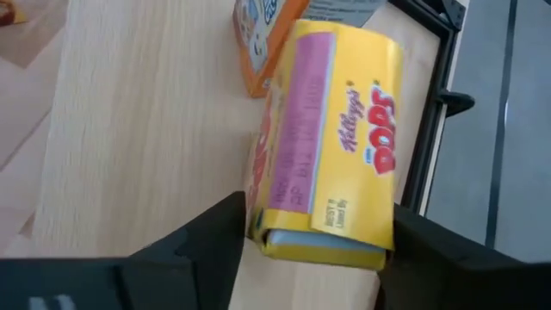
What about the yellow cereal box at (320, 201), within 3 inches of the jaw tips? yes
